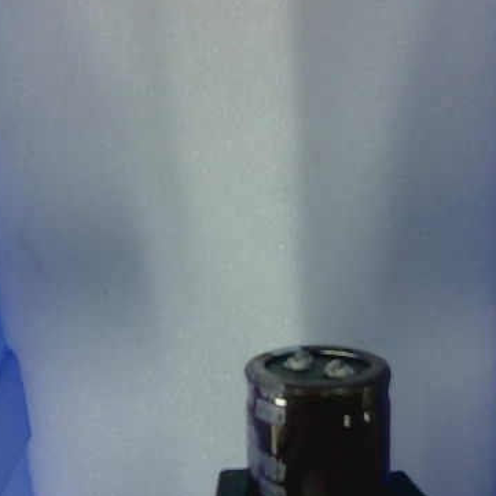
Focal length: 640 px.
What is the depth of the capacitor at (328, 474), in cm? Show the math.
Physical size ≈ 2.8 cm
Edges: (250, 474), (388, 474)
Apparent size = 388 − 250 = 138 px
Distance from the camera = focal length × physical size / apparent size = 640 × 2.8 / 138 = 13.0 cm
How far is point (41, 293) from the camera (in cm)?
22.6
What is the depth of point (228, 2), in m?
0.203
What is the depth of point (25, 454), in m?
0.243
